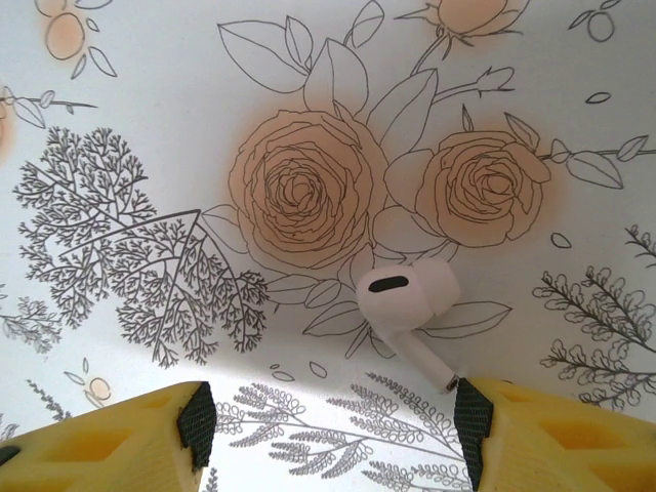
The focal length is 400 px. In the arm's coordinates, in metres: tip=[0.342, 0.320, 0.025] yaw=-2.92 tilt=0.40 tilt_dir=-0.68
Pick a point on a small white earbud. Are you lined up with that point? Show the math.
Small white earbud: pixel (400, 297)
Spot straight below the gripper: (345, 378)
Error right in the picture ~ 0.014 m
Error up in the picture ~ 0.022 m
Picture right, in the arm's axes = (cos(yaw), sin(yaw)) = (cos(-2.92), sin(-2.92)) = (-0.976, -0.220)
Picture up, in the arm's axes = (-sin(yaw), cos(yaw)) = (0.220, -0.976)
Move = error right * picture right + error up * picture up = 0.014 * (-0.976, -0.220) + 0.022 * (0.220, -0.976) = (-0.009, -0.025) m
Goal = tip + move = (0.342, 0.320) + (-0.009, -0.025) = (0.333, 0.295) m
Distance to move = sqrt((-0.009)**2 + (-0.025)**2) = 0.027 m
Lined up (within 0.02 m)? 0.027 >= 0.02, so no
